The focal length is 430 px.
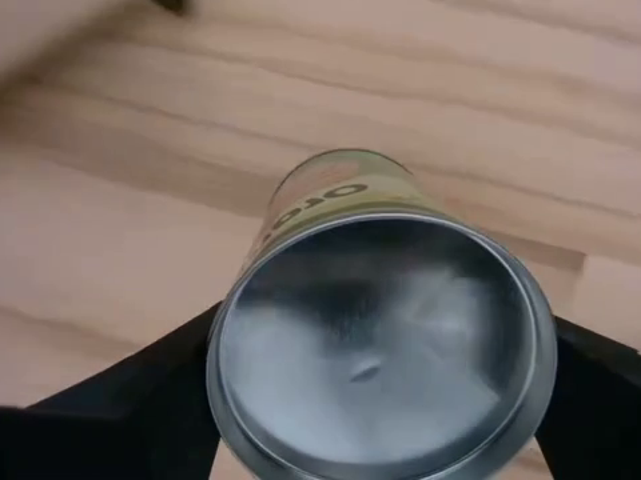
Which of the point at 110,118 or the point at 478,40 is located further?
the point at 110,118

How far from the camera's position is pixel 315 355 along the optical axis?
85 millimetres

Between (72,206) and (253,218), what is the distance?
5.01 inches

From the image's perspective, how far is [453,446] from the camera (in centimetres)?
8.5

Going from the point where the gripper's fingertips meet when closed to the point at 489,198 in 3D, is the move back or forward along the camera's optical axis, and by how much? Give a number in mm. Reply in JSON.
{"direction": "forward", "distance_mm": 144}

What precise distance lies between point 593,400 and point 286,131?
22.6 cm

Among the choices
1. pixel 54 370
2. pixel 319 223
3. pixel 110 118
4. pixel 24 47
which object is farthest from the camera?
pixel 54 370

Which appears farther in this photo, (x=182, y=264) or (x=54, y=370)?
(x=54, y=370)

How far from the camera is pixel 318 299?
3.28 inches

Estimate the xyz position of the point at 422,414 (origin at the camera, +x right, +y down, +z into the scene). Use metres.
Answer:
(0.020, 0.035, 0.085)

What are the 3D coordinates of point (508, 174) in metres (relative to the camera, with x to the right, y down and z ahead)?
(0.109, -0.038, 0.248)

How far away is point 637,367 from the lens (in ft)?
0.228

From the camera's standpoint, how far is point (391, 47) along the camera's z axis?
0.247 metres

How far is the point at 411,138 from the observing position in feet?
0.833

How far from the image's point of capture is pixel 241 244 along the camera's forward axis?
0.284 m

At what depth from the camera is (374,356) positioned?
8.5 cm

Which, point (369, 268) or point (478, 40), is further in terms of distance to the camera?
point (478, 40)

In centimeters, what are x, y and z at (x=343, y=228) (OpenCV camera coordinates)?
(0.4, -0.2, 7.9)

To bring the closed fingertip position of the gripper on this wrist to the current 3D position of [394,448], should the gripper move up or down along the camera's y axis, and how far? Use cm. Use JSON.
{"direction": "down", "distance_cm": 2.2}

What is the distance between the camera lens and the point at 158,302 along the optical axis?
0.302 meters

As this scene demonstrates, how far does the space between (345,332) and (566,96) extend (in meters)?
0.223

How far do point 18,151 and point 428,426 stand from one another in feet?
1.069

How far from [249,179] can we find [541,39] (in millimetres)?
185

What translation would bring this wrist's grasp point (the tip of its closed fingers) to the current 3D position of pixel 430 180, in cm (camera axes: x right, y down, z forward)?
(5.1, -5.5, 14.8)

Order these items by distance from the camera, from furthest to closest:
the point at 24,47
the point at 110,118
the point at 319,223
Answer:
the point at 110,118 → the point at 24,47 → the point at 319,223

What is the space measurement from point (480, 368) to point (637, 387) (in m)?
0.027

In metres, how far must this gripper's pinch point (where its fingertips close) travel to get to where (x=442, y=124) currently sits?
0.175
